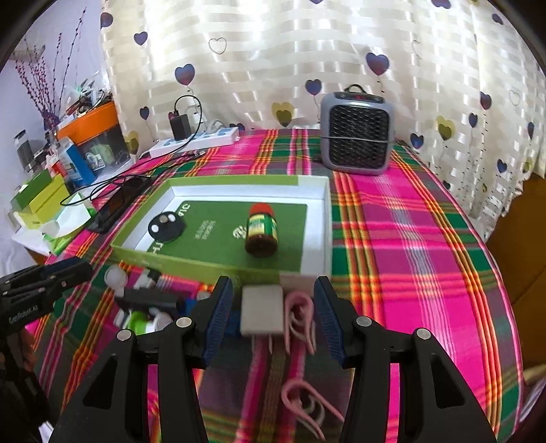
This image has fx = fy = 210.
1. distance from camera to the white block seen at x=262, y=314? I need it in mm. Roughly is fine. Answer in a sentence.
From the viewpoint of this photo, the white block seen at x=262, y=314 is 148 millimetres away.
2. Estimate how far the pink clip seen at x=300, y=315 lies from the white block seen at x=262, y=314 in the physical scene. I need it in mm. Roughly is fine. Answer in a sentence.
As the crow flies, the white block seen at x=262, y=314 to the pink clip seen at x=300, y=315 is 30 millimetres.
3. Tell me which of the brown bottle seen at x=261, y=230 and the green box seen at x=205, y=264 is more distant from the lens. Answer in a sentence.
Between the green box seen at x=205, y=264 and the brown bottle seen at x=261, y=230, the one that lies farther from the camera is the brown bottle.
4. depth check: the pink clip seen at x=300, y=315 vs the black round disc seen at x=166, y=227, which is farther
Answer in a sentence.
Between the pink clip seen at x=300, y=315 and the black round disc seen at x=166, y=227, the greater distance from the camera belongs to the black round disc.
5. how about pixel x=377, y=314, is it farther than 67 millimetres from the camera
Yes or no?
Yes
